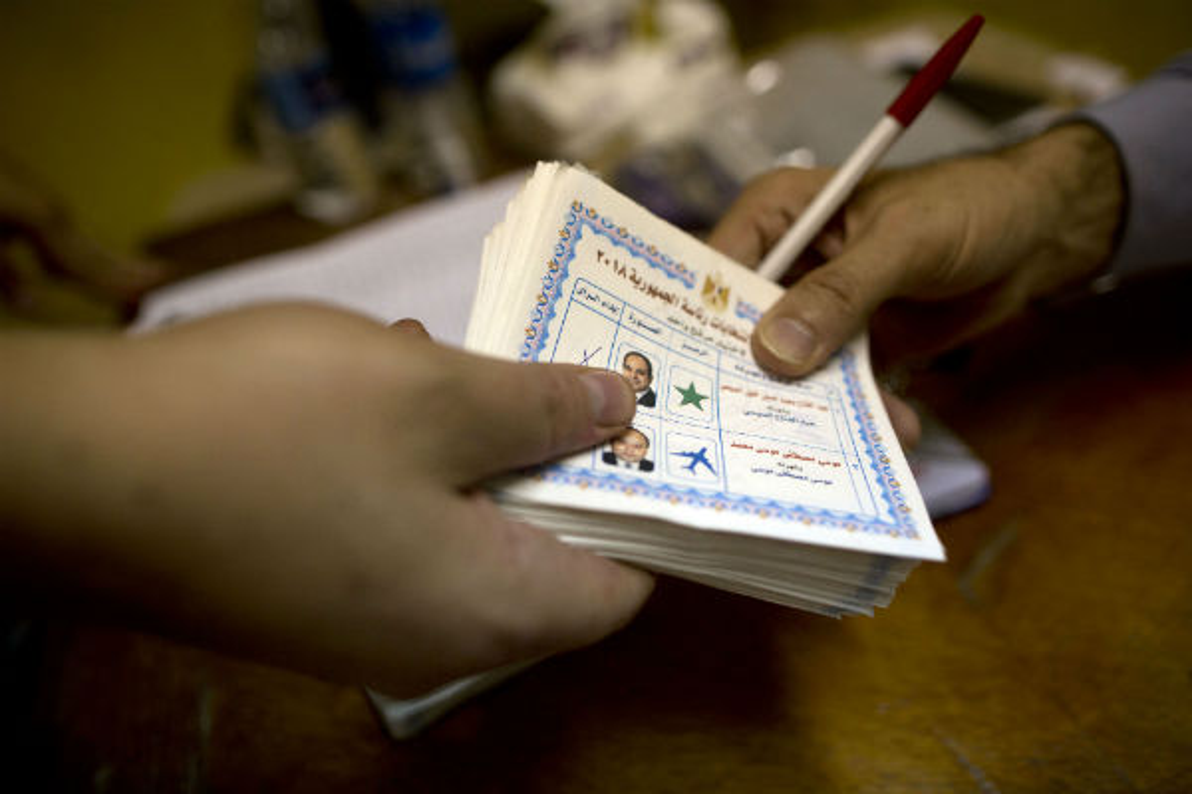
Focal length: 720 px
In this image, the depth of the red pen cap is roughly 20.3 centimetres.
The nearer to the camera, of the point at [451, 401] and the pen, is the point at [451, 401].
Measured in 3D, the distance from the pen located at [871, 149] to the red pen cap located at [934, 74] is 2.6 centimetres.
